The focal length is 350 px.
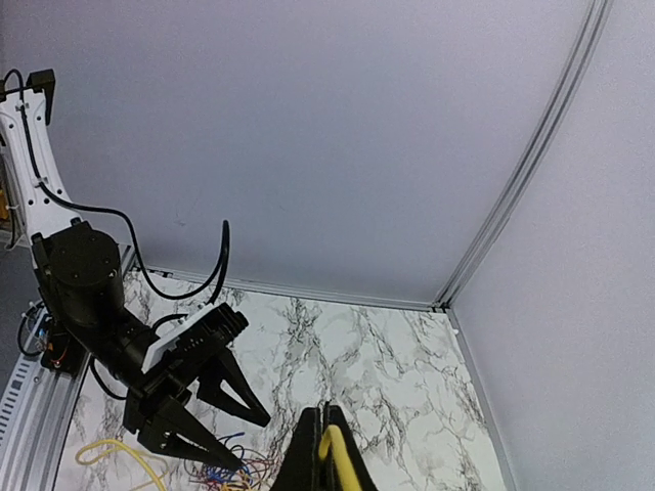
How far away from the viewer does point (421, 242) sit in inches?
28.86

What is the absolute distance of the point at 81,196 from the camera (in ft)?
1.957

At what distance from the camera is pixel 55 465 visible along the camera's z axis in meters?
0.317

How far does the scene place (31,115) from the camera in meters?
0.274

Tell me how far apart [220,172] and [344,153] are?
0.219 m

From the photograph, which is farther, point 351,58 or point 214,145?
point 214,145

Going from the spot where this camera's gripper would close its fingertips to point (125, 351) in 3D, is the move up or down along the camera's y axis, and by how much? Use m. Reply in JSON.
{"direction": "down", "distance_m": 0.039}

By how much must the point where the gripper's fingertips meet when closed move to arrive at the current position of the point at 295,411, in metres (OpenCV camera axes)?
(-0.038, 0.212, 0.414)

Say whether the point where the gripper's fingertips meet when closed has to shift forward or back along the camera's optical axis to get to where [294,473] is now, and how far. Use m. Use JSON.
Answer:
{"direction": "back", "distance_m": 0.031}

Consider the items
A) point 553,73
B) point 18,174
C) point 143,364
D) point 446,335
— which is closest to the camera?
point 143,364

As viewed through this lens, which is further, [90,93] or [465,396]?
[465,396]

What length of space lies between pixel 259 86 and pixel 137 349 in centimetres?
42.2

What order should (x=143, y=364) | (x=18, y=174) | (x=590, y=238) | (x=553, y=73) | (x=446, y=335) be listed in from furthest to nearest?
(x=446, y=335)
(x=553, y=73)
(x=590, y=238)
(x=18, y=174)
(x=143, y=364)

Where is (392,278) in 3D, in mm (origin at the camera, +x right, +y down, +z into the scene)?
(167, 82, 792)

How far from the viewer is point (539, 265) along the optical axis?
1.833 feet

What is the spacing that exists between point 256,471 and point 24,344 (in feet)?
1.422

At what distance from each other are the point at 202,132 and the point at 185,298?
0.301m

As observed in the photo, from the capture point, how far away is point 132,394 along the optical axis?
0.220 m

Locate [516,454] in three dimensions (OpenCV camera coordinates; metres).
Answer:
(0.357, 0.383, 0.489)

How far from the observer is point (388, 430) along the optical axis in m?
0.516

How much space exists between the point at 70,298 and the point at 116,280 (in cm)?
4.0

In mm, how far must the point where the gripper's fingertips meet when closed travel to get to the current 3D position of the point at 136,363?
225

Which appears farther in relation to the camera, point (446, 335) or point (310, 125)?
point (446, 335)

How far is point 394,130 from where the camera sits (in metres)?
0.572

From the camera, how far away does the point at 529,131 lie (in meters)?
0.581

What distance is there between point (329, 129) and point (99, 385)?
549 millimetres

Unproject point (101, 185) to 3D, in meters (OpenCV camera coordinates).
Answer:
(-0.420, -0.110, 0.588)
